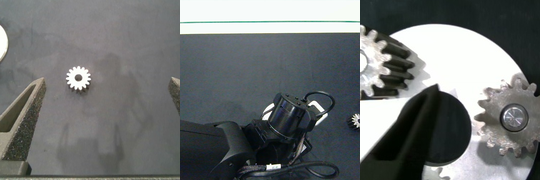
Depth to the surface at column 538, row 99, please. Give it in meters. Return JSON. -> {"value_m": 0.120}
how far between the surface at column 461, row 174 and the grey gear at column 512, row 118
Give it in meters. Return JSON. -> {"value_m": 0.059}
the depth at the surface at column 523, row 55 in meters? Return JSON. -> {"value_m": 0.152}
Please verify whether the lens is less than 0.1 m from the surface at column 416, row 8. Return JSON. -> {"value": false}
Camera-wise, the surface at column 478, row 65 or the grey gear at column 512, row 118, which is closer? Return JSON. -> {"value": "grey gear at column 512, row 118"}
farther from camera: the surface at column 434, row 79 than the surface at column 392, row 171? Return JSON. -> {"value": true}
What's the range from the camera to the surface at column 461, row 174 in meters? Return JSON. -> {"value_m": 0.155}
